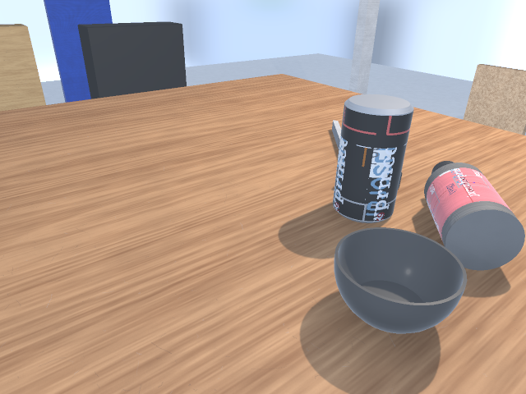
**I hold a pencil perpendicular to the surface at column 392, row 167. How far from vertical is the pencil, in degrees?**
Around 90°

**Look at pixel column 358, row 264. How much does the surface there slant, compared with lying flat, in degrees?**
Around 61°

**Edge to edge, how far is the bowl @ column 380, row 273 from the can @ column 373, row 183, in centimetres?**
Around 8 cm

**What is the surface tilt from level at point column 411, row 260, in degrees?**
Around 69°

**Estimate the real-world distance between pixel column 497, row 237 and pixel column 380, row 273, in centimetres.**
Around 10 cm

